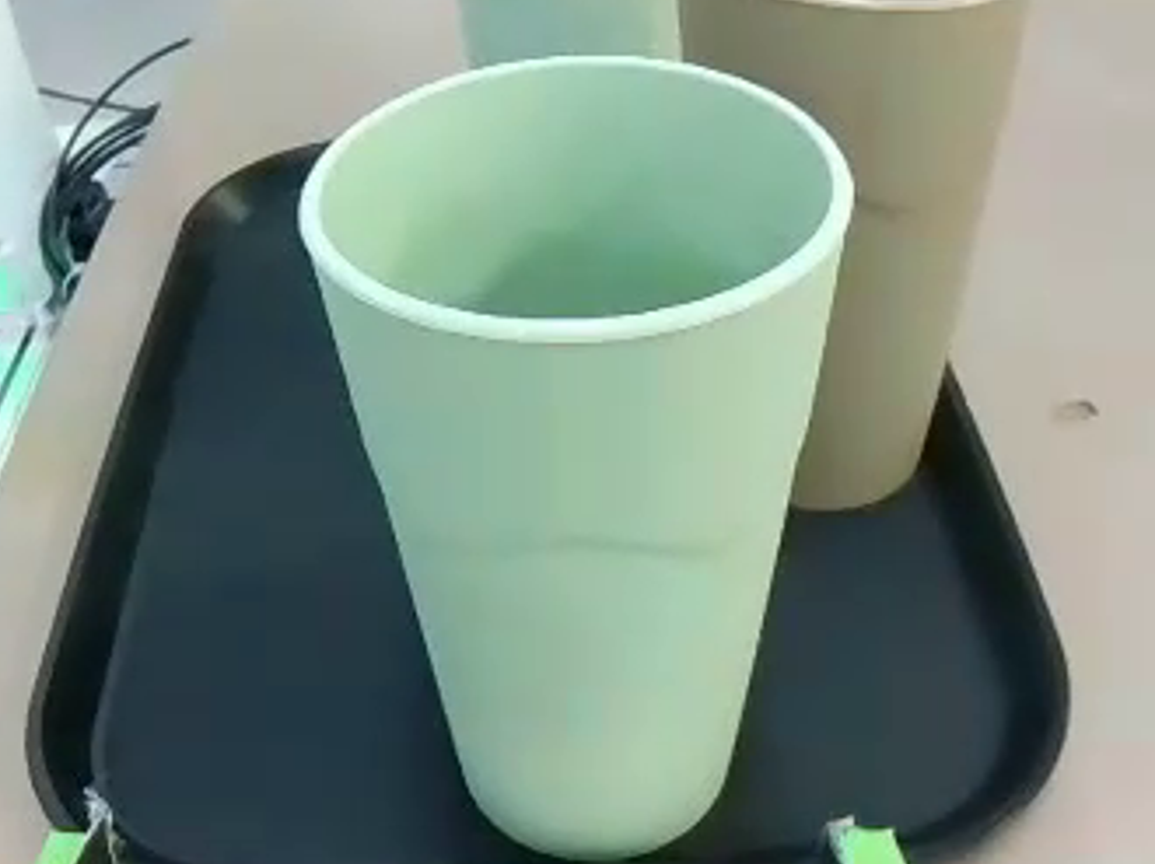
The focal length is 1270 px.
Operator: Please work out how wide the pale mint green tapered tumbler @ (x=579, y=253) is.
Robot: 2.8 in
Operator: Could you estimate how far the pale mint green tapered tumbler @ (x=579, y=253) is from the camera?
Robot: 9.6 in
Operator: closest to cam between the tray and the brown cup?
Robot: the brown cup
